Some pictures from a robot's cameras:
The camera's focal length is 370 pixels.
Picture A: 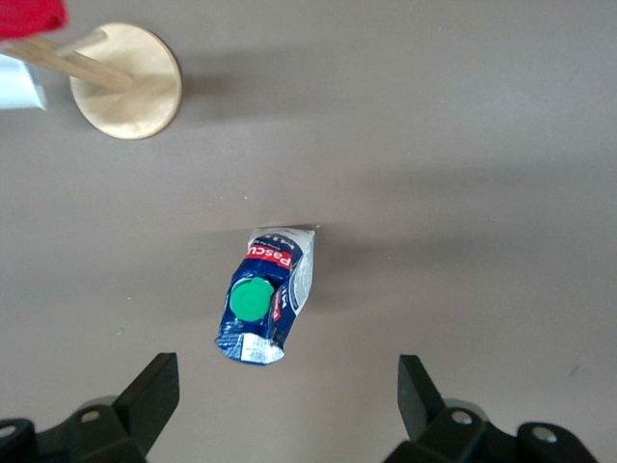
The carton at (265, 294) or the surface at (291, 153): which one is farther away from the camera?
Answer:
the surface at (291, 153)
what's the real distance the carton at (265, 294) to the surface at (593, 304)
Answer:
about 18.0 inches
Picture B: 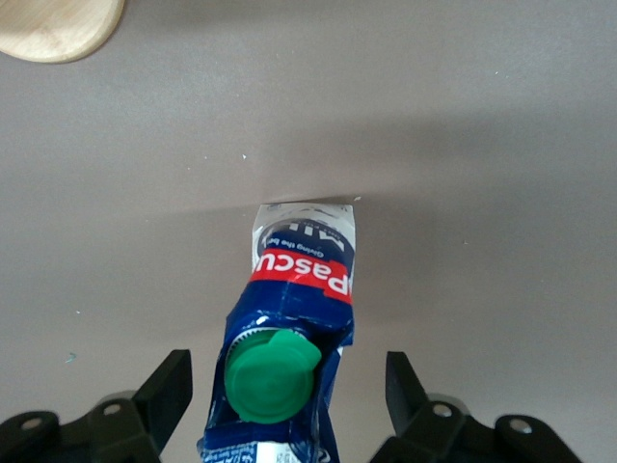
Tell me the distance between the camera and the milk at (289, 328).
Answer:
about 5.2 inches
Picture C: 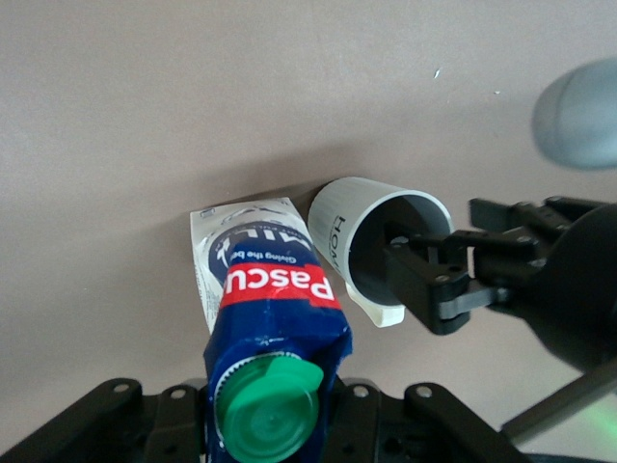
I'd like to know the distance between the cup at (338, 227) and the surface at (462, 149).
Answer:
about 6.8 inches
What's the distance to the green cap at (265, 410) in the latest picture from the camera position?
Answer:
about 4.1 inches
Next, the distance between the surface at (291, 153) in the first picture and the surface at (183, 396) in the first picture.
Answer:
about 14.7 inches
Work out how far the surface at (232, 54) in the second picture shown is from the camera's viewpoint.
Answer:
about 10.6 inches
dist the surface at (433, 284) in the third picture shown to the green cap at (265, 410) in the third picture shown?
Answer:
about 3.6 inches
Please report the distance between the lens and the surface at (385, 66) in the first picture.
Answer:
about 16.8 inches
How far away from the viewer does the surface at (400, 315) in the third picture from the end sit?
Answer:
about 19.6 inches
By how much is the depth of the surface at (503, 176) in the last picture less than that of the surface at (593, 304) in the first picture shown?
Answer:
4.9 inches
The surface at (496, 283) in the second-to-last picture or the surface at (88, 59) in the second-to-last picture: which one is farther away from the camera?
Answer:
the surface at (496, 283) in the second-to-last picture
